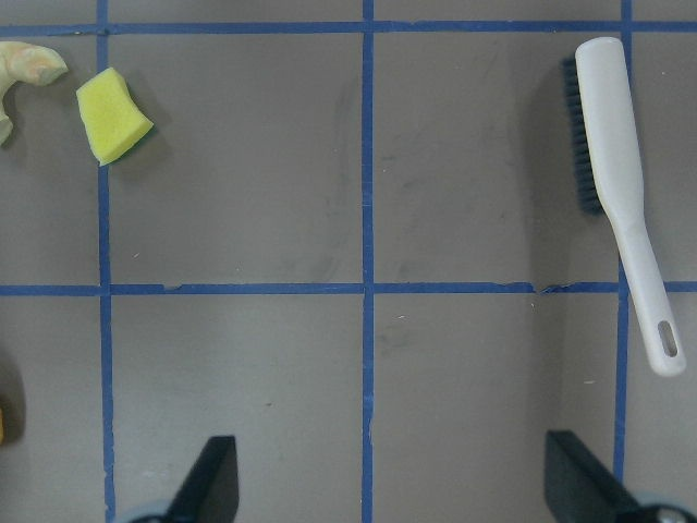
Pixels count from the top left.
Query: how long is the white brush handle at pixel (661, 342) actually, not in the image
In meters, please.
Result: Approximately 0.119 meters
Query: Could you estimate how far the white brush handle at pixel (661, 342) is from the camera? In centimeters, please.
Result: Approximately 38.6 centimeters
